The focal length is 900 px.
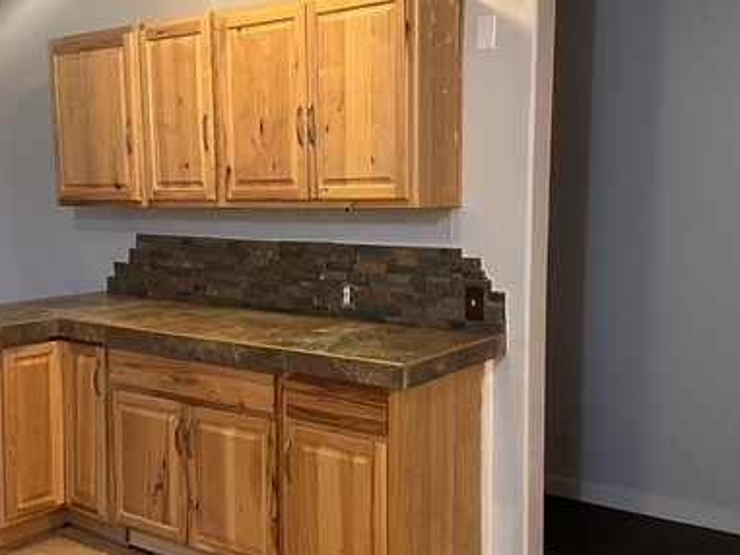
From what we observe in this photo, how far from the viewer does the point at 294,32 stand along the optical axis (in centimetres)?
293

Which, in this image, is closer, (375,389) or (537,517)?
(375,389)

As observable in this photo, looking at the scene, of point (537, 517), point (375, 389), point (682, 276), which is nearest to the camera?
point (375, 389)

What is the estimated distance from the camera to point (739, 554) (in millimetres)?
3270

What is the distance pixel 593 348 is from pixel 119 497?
2002mm

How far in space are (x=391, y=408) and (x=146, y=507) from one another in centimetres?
114

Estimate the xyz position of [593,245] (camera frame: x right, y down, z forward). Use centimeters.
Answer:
(93, -13, 376)

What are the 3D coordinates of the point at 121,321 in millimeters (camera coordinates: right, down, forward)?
(-896, 157, 3190)

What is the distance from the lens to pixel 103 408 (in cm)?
318

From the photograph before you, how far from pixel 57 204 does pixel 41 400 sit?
1.17m

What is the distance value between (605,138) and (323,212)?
123 centimetres

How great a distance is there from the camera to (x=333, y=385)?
255 centimetres

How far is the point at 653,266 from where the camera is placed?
11.8 feet

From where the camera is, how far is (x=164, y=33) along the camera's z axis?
3.30 m

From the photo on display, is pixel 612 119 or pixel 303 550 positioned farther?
pixel 612 119

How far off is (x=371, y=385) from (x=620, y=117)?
182cm

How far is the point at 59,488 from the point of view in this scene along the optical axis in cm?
333

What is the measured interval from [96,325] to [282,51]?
1.16 metres

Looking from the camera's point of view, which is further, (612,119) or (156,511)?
(612,119)

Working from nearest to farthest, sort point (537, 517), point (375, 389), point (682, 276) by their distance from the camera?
1. point (375, 389)
2. point (537, 517)
3. point (682, 276)

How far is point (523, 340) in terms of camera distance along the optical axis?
9.42ft

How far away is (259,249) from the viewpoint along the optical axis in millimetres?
3509

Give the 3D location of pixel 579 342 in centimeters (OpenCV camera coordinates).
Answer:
(89, 28, 383)
